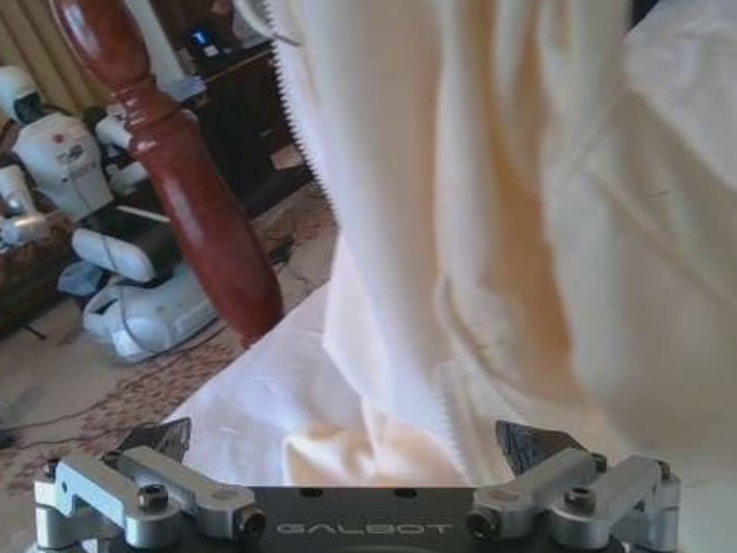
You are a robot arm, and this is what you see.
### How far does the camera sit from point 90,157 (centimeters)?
Roughly 238.3cm.

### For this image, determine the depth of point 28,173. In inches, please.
Roughly 88.4in.

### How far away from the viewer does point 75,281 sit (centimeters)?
Roughly 271.7cm.

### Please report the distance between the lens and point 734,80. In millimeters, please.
Roughly 747mm.

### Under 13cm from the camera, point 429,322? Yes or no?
No.

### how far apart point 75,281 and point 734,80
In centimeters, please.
Roughly 261.1cm.

